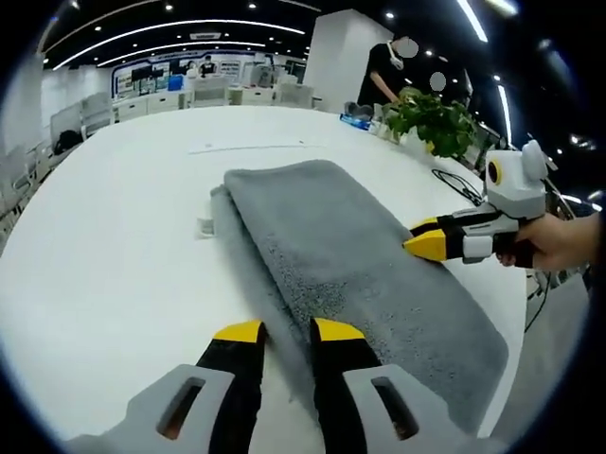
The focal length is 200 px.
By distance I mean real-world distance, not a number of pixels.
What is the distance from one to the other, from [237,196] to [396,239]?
0.527 feet

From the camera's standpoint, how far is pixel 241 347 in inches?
3.04

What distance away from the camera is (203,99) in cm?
188.5

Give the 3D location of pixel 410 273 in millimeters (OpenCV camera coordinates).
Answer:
(100, 39, 153)

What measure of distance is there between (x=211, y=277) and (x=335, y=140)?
499mm

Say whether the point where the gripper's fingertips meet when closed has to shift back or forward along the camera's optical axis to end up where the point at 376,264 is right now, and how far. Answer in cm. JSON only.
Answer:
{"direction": "forward", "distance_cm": 3.0}

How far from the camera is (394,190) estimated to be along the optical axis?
33.1 centimetres

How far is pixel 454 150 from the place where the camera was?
489mm

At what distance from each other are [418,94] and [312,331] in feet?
2.833

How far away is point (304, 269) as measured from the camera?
0.449 feet

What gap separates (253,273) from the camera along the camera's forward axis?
0.446 ft

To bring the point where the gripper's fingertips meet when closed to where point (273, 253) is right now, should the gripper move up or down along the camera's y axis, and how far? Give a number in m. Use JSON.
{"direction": "up", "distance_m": 0.034}

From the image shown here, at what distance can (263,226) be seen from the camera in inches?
6.20

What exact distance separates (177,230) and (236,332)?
12.9 cm

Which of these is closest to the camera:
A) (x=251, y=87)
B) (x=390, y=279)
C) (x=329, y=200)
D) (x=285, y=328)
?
(x=285, y=328)

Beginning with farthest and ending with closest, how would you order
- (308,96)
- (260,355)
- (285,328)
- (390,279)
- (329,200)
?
(308,96)
(329,200)
(390,279)
(285,328)
(260,355)

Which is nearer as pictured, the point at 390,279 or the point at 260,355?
the point at 260,355

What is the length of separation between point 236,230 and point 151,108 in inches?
102.16

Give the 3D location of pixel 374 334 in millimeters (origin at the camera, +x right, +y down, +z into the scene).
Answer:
(51, 68, 110)

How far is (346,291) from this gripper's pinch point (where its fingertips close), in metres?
0.038

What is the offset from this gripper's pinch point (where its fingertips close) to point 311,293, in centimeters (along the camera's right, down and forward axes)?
(1.3, -0.9, 0.1)

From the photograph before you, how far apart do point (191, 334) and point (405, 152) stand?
2.690ft

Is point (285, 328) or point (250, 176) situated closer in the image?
point (285, 328)

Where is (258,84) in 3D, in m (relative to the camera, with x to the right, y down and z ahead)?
(-0.613, -2.377, 2.615)

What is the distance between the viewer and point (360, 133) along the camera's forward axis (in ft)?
2.265

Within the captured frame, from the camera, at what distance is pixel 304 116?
739 mm

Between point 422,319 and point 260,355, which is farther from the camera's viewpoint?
point 422,319
